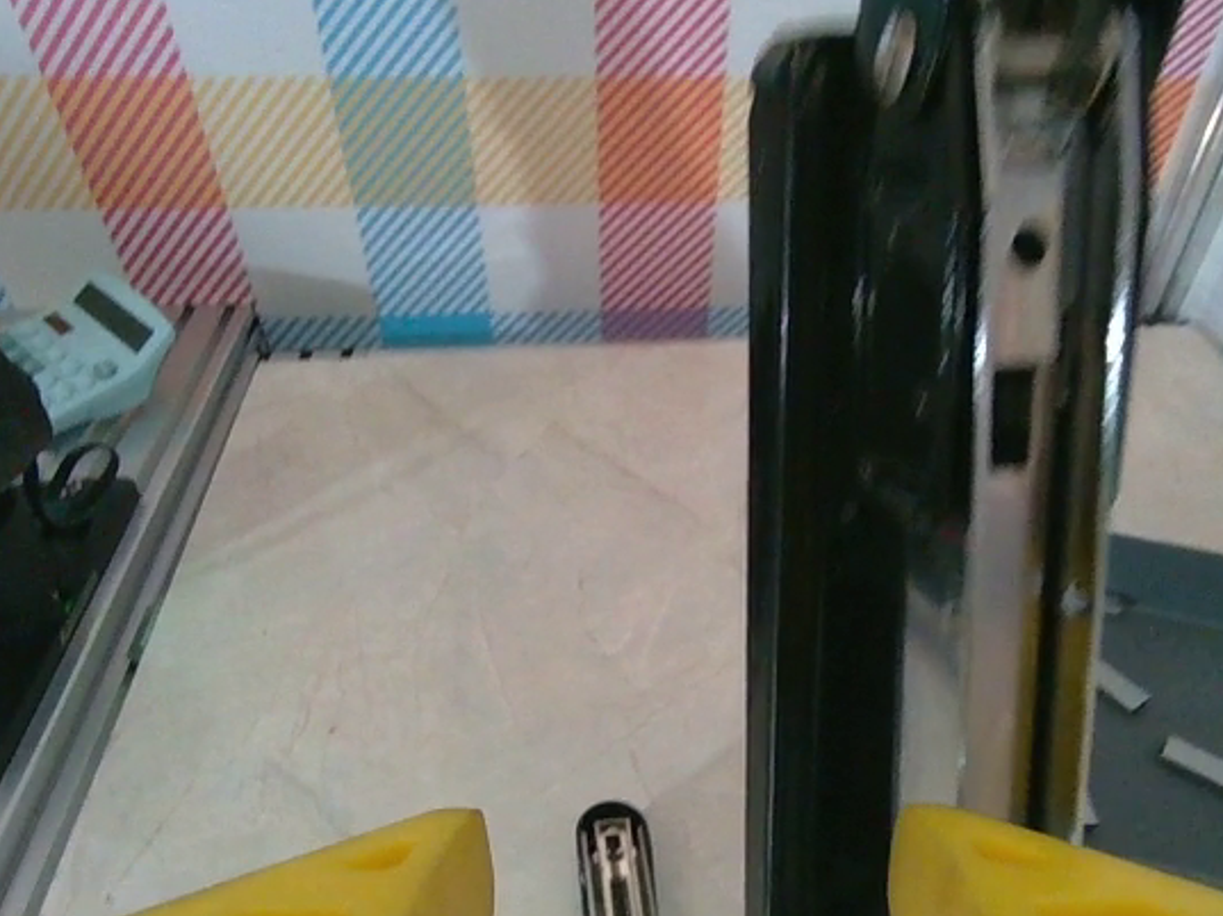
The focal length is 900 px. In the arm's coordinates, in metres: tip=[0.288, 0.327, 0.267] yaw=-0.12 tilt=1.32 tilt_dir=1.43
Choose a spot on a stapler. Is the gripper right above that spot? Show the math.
Stapler: at (846, 543)
Going straight down, the gripper lands: below the picture
Error right in the picture ≈ 0.018 m
Error up in the picture ≈ 0.029 m
Picture right, in the arm's axes = (cos(yaw), sin(yaw)) = (cos(-0.12), sin(-0.12)) = (0.993, -0.120)
Picture up, in the arm's axes = (-sin(yaw), cos(yaw)) = (0.120, 0.993)
Move = error right × picture right + error up × picture up = 0.018 × (0.993, -0.120) + 0.029 × (0.120, 0.993) = (0.021, 0.027) m
New position = tip + move = (0.288, 0.327) + (0.021, 0.027) = (0.309, 0.354) m
Distance to move = √(0.021² + 0.027²) = 0.034 m
Lined up (within 0.02 m)? 0.034 ≥ 0.02, so no
